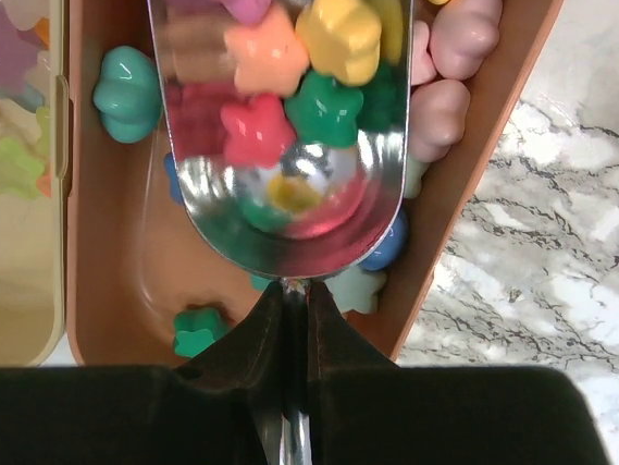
closer one? the spot at pixel (252,183) / the spot at pixel (9,268)
Answer:
spot at pixel (252,183)
Need the farther of the spot at pixel (40,21) and the spot at pixel (13,363) from the camera.
Answer:
spot at pixel (13,363)
Depth-wise, which is further back, the spot at pixel (94,242) or the spot at pixel (473,278)?
Answer:
spot at pixel (473,278)
What's the camera's distance to the metal scoop seen at (283,204) in cm? Digits only.
Answer:
12.7
what's the real distance the metal scoop seen at (283,204) to the spot at pixel (252,183)
(in cm) Digits only.
Answer:
1.1
